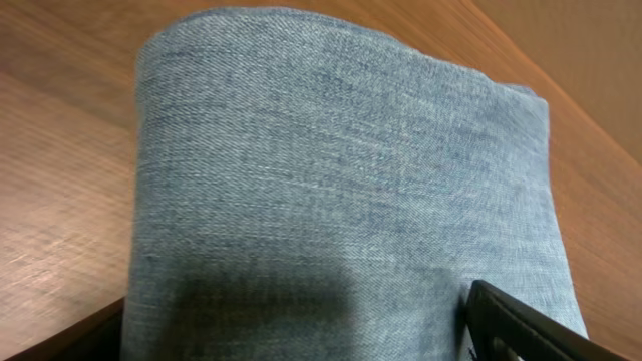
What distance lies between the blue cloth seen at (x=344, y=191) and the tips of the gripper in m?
0.033 m.
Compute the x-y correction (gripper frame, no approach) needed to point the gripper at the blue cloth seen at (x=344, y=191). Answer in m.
Right by 0.007 m; up by 0.031 m.
